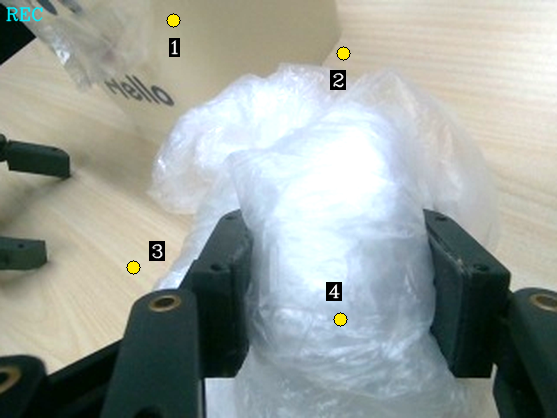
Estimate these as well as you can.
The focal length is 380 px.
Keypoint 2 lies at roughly 26.7 centimeters from the camera.
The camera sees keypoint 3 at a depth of 22.3 centimeters.
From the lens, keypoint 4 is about 7.7 centimeters away.
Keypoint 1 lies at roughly 17.7 centimeters from the camera.
